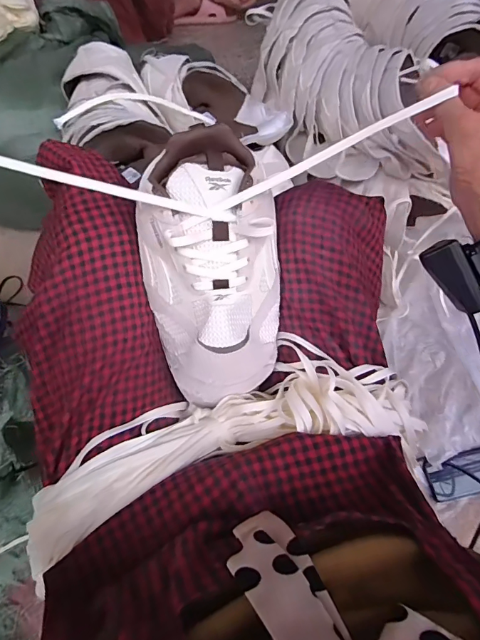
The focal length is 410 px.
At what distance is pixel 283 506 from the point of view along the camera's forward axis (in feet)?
1.051

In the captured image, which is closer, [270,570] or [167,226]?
[270,570]

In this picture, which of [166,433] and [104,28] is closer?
[166,433]

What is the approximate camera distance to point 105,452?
0.378m

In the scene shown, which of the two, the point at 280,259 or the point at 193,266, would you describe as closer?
the point at 193,266

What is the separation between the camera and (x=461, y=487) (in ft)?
2.496

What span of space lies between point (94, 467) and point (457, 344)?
29.91 inches

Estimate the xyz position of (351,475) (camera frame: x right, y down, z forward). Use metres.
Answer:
(0.094, 0.131, 0.345)

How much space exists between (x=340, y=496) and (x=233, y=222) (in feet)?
0.827

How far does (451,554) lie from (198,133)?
395mm

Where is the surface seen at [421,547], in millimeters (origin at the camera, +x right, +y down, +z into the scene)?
(113, 142, 255)

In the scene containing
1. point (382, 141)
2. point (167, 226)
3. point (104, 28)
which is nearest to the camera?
point (167, 226)

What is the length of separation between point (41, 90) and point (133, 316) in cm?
55.0

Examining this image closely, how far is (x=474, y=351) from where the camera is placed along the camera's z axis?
0.840 m

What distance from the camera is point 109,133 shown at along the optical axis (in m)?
0.560

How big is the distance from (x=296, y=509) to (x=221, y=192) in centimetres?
27.8

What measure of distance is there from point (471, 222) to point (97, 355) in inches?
14.16

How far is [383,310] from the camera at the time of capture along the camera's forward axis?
2.900ft

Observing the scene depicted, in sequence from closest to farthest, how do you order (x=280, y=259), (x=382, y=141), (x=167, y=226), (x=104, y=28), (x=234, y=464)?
(x=234, y=464) < (x=167, y=226) < (x=280, y=259) < (x=382, y=141) < (x=104, y=28)

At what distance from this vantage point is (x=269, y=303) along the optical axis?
0.417 meters

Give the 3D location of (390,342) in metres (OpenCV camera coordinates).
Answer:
(0.312, 0.047, 0.847)

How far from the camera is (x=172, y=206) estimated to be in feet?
1.199

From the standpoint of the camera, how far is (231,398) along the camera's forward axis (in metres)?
0.409
